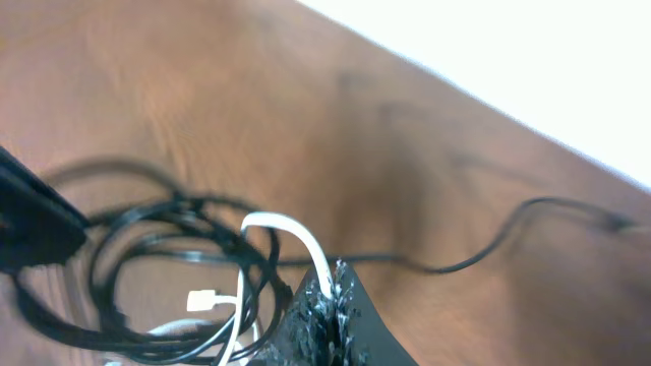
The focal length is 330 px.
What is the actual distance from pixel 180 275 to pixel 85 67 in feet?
1.540

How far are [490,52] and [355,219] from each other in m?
0.249

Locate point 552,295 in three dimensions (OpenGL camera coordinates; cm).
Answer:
(20.1, -10.0, -28.6)

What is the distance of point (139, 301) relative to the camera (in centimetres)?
33.8

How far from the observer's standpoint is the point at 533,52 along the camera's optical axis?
1.121 ft

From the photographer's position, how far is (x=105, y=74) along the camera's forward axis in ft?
1.844

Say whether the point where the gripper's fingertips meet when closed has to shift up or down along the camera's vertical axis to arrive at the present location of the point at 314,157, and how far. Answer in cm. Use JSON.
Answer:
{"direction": "up", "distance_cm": 6.4}

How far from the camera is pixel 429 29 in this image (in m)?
0.427

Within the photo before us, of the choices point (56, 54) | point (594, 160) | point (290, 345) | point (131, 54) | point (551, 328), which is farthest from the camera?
point (56, 54)

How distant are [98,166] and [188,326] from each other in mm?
273

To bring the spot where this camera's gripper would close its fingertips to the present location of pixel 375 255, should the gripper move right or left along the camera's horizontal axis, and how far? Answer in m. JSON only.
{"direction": "right", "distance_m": 0.053}

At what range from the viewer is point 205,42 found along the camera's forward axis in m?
0.569

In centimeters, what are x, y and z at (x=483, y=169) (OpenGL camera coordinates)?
(17.7, 1.3, -36.1)

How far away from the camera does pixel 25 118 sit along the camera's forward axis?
0.528m

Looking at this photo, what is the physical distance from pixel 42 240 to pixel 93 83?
1.795 feet

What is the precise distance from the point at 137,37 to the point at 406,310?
65.2 centimetres

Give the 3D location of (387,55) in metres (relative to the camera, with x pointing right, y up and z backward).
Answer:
(0.095, 0.185, -0.484)

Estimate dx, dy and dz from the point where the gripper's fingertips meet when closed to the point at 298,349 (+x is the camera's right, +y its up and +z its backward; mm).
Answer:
(-4, 4, 34)

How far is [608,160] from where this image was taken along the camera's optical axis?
1.132ft

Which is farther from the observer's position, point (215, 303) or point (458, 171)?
point (458, 171)

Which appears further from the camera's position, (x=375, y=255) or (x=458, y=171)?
(x=458, y=171)

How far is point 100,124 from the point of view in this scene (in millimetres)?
494

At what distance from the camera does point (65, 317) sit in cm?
34.0

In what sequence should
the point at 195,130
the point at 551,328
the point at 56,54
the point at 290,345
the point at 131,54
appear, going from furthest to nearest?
the point at 56,54, the point at 131,54, the point at 195,130, the point at 551,328, the point at 290,345

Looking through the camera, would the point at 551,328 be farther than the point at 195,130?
No

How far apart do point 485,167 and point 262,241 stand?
25.7 cm

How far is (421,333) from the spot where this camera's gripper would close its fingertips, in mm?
231
